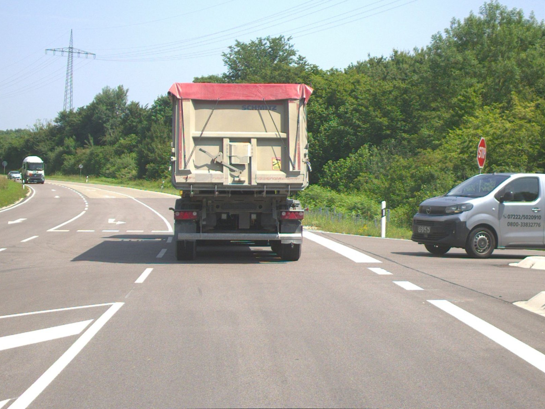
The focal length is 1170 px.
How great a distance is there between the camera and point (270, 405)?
8007 millimetres

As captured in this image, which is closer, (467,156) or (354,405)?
(354,405)

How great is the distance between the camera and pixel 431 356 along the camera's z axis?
33.8 feet

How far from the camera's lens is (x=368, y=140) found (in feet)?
235

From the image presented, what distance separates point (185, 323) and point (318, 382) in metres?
3.84

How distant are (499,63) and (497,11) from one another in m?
3.34

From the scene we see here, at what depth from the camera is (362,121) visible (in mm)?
73363

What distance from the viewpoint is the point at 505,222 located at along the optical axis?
80.5ft

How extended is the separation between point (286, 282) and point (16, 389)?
937 cm

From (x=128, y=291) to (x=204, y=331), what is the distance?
4570mm

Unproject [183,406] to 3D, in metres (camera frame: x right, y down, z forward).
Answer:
(-0.61, 1.38, 8.02)

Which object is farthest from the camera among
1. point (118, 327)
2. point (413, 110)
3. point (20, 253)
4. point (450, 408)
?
point (413, 110)

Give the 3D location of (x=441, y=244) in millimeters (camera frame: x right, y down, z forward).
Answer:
(3742, 888, 25789)

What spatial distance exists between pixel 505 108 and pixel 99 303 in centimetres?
4587

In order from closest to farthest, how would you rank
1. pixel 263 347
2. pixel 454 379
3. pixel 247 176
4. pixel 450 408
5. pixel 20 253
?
pixel 450 408 → pixel 454 379 → pixel 263 347 → pixel 247 176 → pixel 20 253

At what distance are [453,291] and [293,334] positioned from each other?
5.33 metres

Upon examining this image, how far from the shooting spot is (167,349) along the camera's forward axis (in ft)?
34.6

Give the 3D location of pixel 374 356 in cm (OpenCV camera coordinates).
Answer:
(90, 133, 1031)

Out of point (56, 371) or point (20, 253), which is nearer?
point (56, 371)

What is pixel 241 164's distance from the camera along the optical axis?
21106 mm

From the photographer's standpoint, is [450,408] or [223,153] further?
[223,153]

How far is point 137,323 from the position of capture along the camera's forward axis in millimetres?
12556

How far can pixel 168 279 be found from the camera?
60.2 feet
